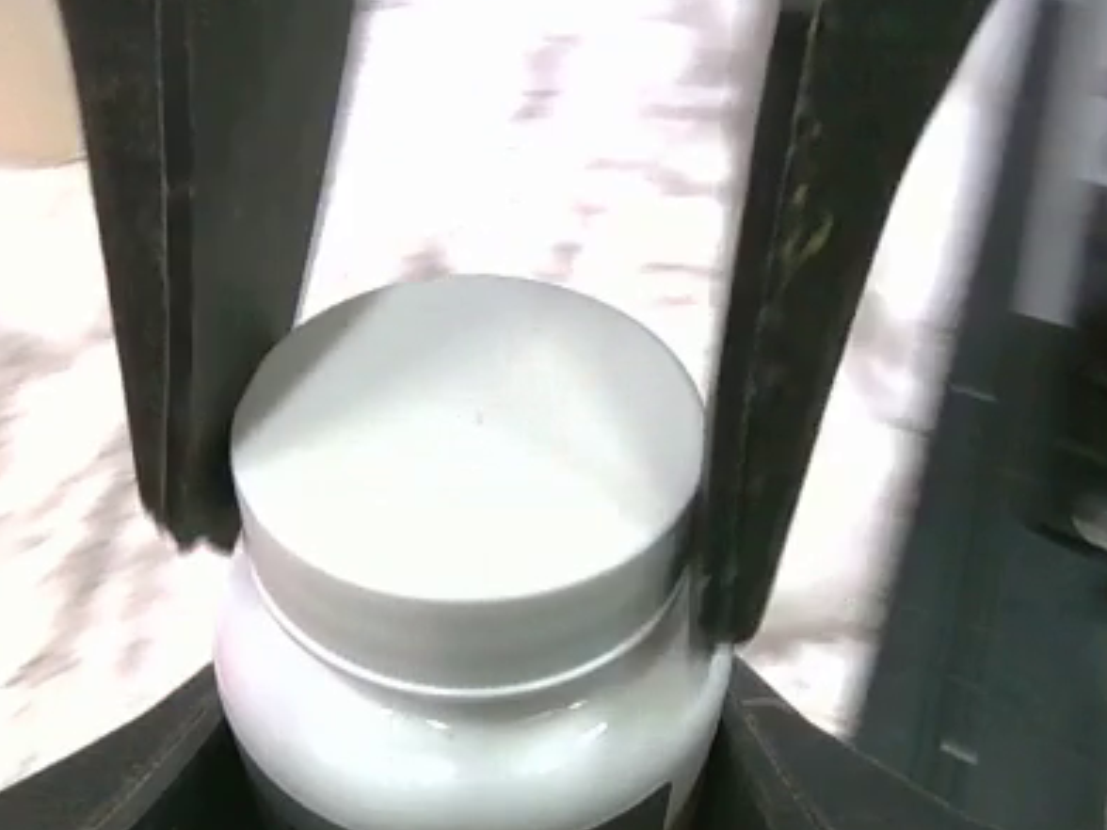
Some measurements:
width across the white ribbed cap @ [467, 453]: 3.4 centimetres
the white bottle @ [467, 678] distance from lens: 8.3 centimetres
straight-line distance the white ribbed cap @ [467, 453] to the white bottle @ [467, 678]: 1.7 centimetres
